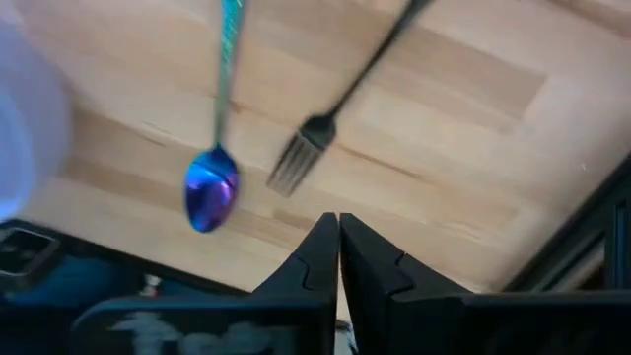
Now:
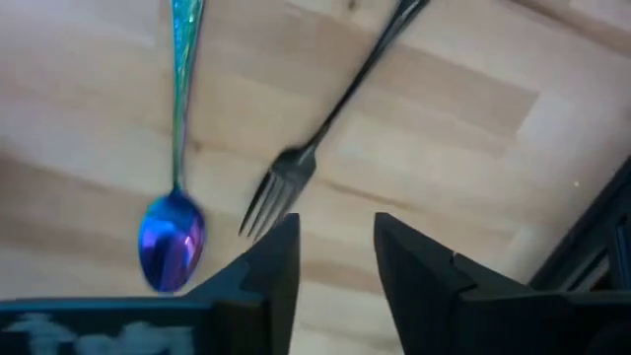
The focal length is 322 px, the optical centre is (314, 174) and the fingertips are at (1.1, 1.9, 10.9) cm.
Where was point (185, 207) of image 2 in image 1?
[224, 161]
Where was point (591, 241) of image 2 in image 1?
[590, 222]
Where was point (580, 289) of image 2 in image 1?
[574, 270]
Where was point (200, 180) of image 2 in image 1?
[237, 138]
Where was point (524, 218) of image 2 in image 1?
[529, 196]
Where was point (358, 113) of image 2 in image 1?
[376, 86]
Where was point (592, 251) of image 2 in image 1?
[590, 233]
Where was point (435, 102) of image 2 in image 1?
[447, 79]
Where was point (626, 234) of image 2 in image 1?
[626, 218]
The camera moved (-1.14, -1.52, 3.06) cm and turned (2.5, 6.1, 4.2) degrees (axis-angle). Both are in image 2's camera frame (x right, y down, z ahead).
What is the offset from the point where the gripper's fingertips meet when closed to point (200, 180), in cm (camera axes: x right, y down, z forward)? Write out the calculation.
Match in image 1: (237, 138)
Lens distortion: small
With the camera's turn undone = (237, 138) rotated by (-2.5, -6.1, -4.2) degrees = (198, 158)
Disparity in y = 158 − 180 = -22 px
Pixels from centre = 158 − 174 = -16 px
Depth = (focal length × move down − pixels from centre × move ahead) ÷ disparity = (322 × (-1.52) − (-16) × 3.06) ÷ (-22) = (-489.44 − (-48.96)) ÷ (-22) = -440.48 ÷ (-22) = 20.0 cm
Right of the camera = (x − centre x) × depth ÷ focal length = (200 − 314) × 20.0 ÷ 322 = -7.1 cm
Down from the camera = (y − centre y) × depth ÷ focal length = (180 − 174) × 20.0 ÷ 322 = 0.4 cm
From the fingertips = (right, down, depth) − fingertips = (-7.1, 0.4, 20.0) − (1.1, 1.9, 10.9) = (-8.2, -1.5, 9.1) cm
Between the fingers? no
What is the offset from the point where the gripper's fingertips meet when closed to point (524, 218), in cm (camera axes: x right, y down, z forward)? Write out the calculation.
Match in image 1: (529, 196)
Lens distortion: small
With the camera's turn undone = (529, 196) rotated by (-2.5, -6.1, -4.2) degrees = (485, 195)
Disparity in x = 485 − 524 = -39 px
Pixels from centre = 485 − 314 = 171 px
Depth = (focal length × move right − pixels from centre × move ahead) ÷ disparity = (322 × (-1.14) − 171 × 3.06) ÷ (-39) = (-367.08 − 523.26) ÷ (-39) = -890.34 ÷ (-39) = 22.8 cm
Right of the camera ≈ 15.1 cm
Down from the camera ≈ 3.1 cm
From the fingertips = (right, down, depth) − fingertips = (15.1, 3.1, 22.8) − (1.1, 1.9, 10.9) = (14.0, 1.2, 11.9) cm
Between the fingers? no
